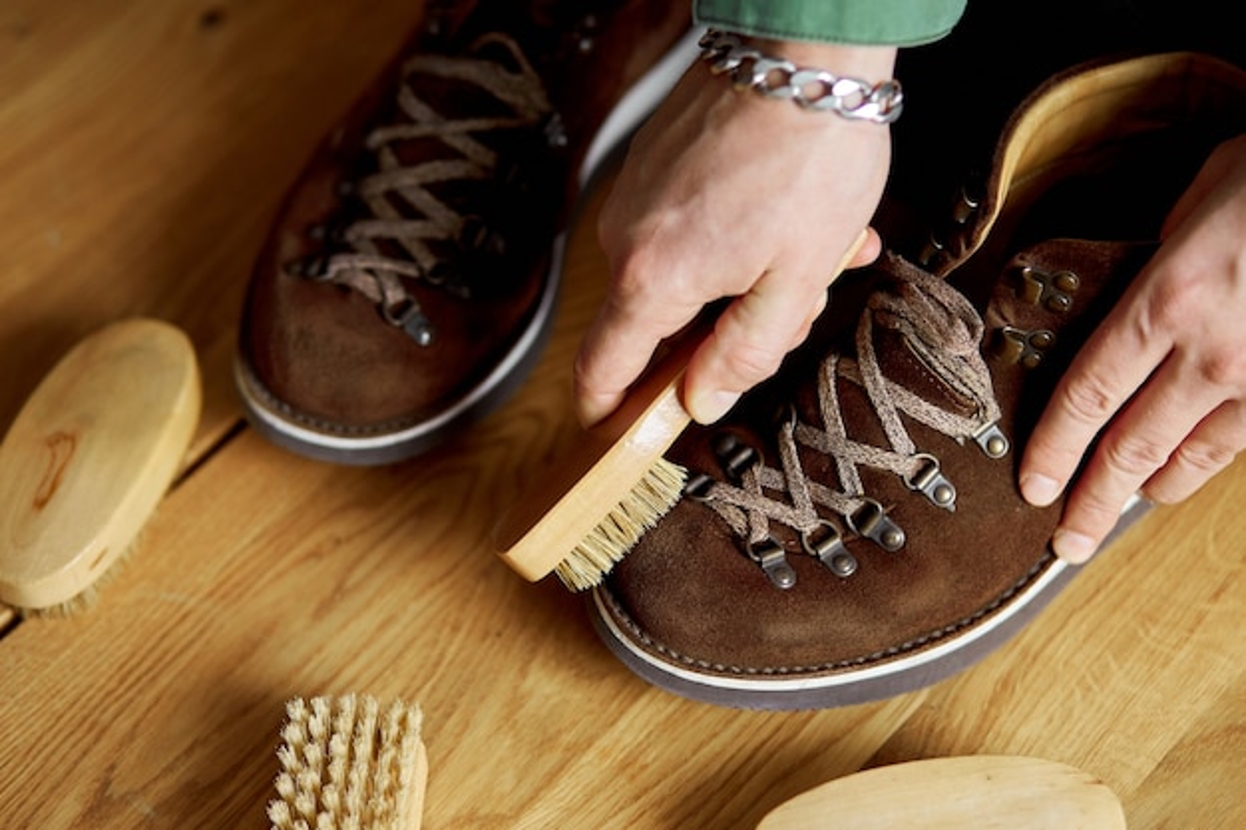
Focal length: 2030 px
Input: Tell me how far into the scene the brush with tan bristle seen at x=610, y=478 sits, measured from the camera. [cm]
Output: Roughly 68.8 cm.
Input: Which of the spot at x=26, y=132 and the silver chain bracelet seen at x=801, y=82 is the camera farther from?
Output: The spot at x=26, y=132.
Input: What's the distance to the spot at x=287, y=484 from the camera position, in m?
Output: Roughly 0.822 m.
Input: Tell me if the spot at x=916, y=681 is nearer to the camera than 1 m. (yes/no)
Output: Yes.
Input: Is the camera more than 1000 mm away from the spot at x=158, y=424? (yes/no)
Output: No.
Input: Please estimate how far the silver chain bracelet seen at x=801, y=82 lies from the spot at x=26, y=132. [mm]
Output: Roughly 478 mm.
